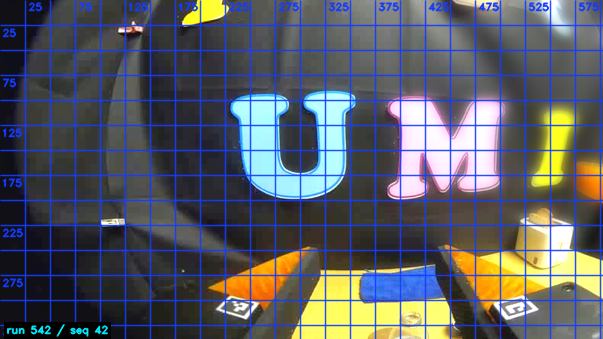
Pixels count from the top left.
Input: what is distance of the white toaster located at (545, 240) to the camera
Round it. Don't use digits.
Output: forty-five centimetres
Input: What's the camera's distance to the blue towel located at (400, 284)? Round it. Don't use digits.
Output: sixty-four centimetres
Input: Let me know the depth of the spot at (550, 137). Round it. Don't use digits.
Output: forty-nine centimetres
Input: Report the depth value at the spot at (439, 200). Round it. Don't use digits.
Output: sixty-two centimetres
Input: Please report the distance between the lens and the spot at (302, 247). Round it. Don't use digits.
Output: seventy-three centimetres
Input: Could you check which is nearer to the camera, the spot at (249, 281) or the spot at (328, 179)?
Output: the spot at (249, 281)
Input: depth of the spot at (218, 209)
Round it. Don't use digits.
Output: seventy-five centimetres
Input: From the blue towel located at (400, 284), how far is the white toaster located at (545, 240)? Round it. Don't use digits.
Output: forty-nine centimetres
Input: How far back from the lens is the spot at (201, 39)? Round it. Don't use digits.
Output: sixty-four centimetres
